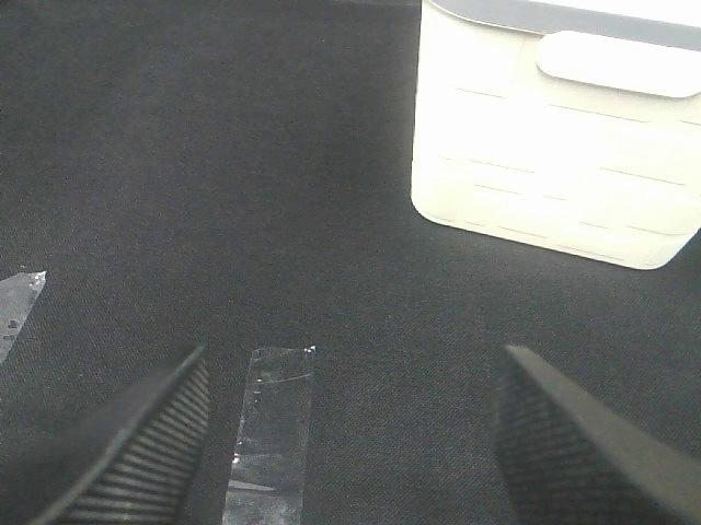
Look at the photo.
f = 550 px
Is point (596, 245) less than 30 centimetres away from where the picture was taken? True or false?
false
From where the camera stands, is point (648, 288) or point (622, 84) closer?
point (622, 84)
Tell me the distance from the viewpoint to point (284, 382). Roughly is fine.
36 centimetres
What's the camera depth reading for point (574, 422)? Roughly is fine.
9 centimetres
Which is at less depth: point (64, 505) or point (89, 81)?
point (64, 505)
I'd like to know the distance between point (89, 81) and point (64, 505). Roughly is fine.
58 centimetres
